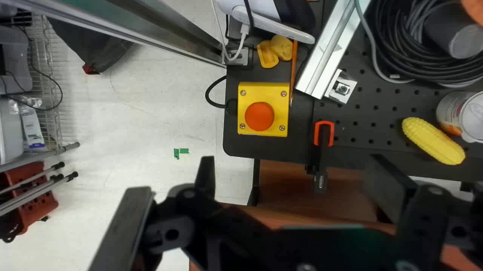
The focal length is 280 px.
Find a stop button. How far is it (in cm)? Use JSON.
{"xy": [260, 116], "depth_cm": 35.5}
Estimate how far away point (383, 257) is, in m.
0.082
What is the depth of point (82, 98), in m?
1.309
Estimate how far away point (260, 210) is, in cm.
44.7
